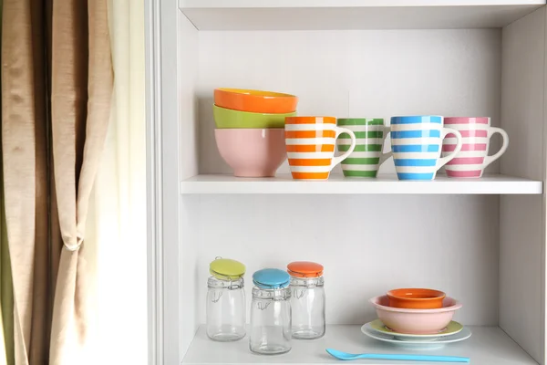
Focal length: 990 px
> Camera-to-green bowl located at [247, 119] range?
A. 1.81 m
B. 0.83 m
A
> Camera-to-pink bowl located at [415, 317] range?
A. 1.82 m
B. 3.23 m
A
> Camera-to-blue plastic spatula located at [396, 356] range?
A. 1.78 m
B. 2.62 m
A
